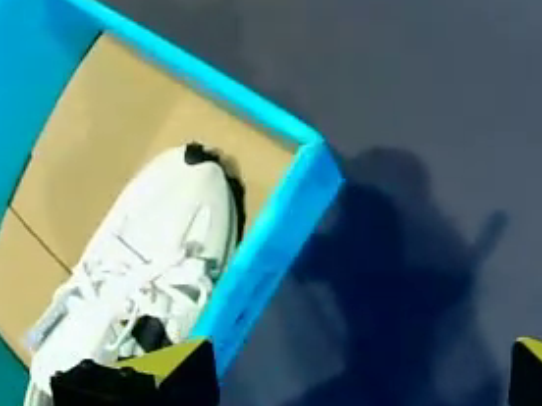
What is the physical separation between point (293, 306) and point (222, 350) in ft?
0.278

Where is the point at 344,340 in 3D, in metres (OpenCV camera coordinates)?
(0.055, 0.110, 0.316)

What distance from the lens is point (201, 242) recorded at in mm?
280

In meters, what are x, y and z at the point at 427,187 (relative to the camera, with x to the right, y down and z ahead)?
(0.121, -0.012, 0.306)

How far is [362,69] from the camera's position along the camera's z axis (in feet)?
1.057

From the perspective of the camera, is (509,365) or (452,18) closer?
(509,365)

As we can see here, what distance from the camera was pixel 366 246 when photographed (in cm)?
31.5

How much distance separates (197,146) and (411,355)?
9.05 inches

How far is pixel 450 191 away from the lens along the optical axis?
30.2 centimetres

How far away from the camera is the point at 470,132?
0.300 metres

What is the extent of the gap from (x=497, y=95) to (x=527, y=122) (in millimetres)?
34

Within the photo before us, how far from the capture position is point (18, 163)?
0.384 meters

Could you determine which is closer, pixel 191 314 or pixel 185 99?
pixel 191 314

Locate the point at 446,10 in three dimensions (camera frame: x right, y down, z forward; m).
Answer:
(0.145, -0.168, 0.307)

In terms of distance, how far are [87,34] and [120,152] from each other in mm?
127

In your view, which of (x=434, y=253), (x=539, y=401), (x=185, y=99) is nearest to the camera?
(x=539, y=401)

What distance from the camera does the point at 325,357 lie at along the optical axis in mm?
319

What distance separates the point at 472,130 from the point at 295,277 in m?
0.185

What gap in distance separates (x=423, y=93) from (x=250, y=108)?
0.589ft

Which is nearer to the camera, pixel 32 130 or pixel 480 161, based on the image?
pixel 480 161

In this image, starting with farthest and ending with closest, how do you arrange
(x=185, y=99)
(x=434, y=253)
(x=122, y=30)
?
(x=185, y=99) → (x=434, y=253) → (x=122, y=30)

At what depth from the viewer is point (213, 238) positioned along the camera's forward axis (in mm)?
285

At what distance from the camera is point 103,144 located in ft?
1.210
